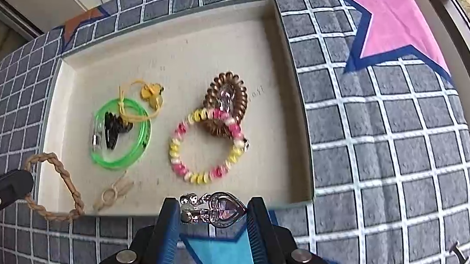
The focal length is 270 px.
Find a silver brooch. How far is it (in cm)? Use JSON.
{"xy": [220, 210], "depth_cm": 12.9}
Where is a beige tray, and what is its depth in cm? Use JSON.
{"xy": [241, 38], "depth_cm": 28.1}
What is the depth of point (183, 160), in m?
0.256
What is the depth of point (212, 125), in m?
0.237
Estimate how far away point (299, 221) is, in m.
0.212
